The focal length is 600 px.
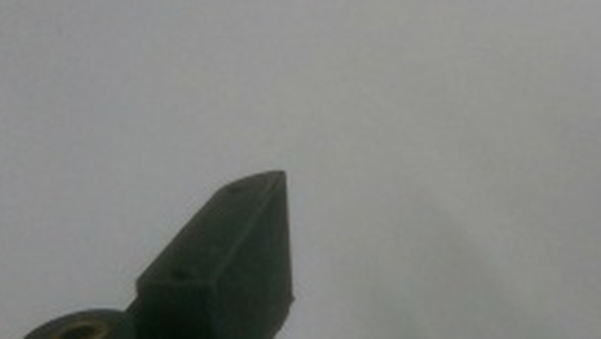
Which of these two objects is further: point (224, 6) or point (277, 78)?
point (224, 6)

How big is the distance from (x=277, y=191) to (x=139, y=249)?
0.114 m

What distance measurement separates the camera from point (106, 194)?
0.695ft

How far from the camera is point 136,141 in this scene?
0.723ft

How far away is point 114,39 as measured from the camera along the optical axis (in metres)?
0.245

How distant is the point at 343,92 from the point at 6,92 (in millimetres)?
122

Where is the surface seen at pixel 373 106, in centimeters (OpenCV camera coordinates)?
(2.7, -2.3, 21.4)

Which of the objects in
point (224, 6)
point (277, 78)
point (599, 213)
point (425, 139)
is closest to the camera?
point (599, 213)

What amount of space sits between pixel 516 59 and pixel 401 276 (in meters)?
0.095

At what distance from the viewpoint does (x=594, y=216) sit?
0.181m

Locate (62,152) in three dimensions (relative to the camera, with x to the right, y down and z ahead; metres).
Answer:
(-0.079, -0.006, 0.222)

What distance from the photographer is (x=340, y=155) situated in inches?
8.11

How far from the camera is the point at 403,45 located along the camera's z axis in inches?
8.86

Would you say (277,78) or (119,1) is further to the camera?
(119,1)

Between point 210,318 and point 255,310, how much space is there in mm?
14

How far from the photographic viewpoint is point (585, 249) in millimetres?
176

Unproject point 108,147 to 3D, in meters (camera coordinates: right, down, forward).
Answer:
(-0.064, -0.008, 0.221)

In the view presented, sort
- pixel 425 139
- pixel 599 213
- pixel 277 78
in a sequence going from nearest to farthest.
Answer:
pixel 599 213, pixel 425 139, pixel 277 78

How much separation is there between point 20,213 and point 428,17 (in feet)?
0.518

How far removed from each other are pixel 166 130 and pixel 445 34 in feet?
0.354

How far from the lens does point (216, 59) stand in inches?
9.21

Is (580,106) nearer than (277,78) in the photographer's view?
Yes

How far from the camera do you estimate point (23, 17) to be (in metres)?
0.257
